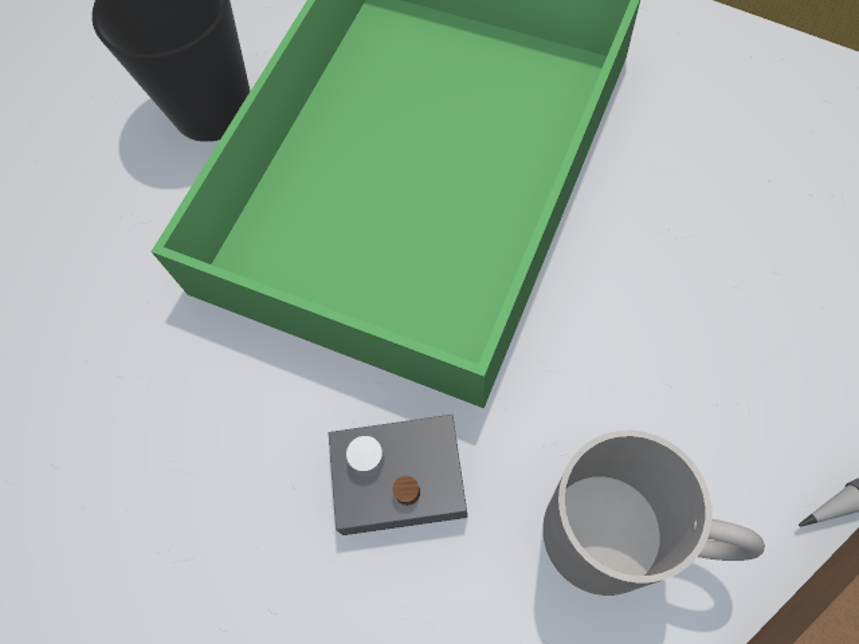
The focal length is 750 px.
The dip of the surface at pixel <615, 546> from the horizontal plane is 0°.
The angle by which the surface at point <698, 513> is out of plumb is 1°.
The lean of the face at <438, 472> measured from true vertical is 90°.
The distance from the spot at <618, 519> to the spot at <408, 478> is 13 cm.
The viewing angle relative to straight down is 23°.
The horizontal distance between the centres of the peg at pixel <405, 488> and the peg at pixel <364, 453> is 3 cm.
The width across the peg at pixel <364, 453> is 2 cm.
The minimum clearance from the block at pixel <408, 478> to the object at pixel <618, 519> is 5 cm.
